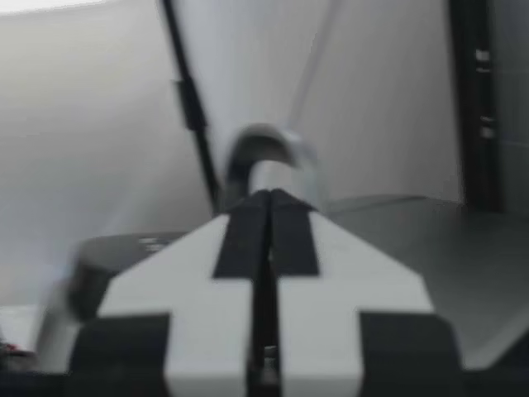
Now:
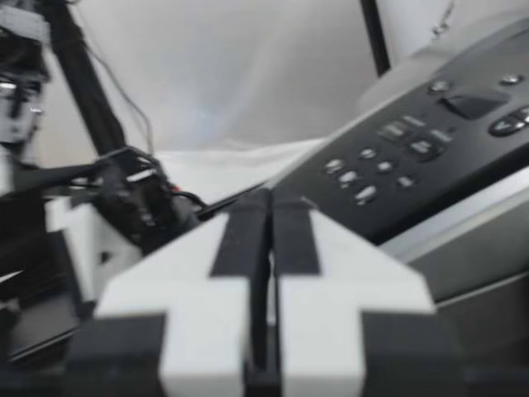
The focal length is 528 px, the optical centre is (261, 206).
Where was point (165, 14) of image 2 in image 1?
[25, 176]
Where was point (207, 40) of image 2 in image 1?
[65, 200]
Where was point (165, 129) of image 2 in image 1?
[16, 282]
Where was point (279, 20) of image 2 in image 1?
[134, 185]
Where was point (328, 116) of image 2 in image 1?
hidden
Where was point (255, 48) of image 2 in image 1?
[111, 209]
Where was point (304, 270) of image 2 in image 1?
on the gripper
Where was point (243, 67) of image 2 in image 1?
[98, 225]
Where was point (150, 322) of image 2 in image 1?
on the gripper
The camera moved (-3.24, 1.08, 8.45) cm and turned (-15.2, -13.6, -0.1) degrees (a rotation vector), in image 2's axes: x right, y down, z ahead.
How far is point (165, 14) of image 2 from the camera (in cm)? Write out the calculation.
In image 1: (25, 176)
Lens distortion: small
Without the rotation = (25, 176) rotated by (15.2, 13.6, 0.1) degrees = (156, 37)
Shift in y = 37 - 14 = 23 px
Pixels from centre = 37 - 206 = -169 px
Depth = (focal length * move down - pixels from centre * move ahead) / shift = (528 * 1.08 - (-169) * 8.45) / 23 = (570.24 - (-1428.05)) / 23 = 1998.29 / 23 = 86.9 cm
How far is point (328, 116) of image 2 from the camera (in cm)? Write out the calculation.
In image 1: hidden, so can't triangulate
Estimated depth ~ 92.8 cm
